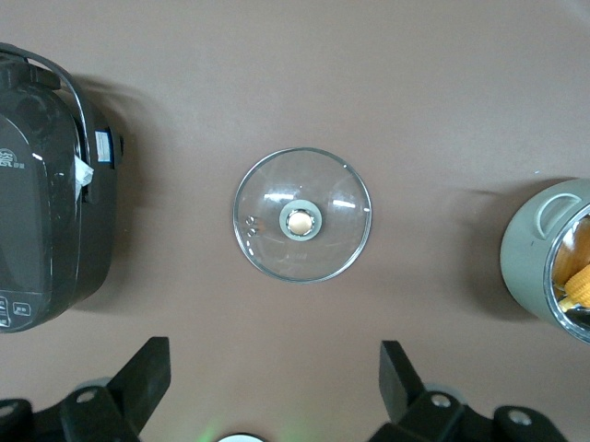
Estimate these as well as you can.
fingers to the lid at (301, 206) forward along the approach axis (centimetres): 43
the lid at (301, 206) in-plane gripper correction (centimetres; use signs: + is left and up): [-2, 5]
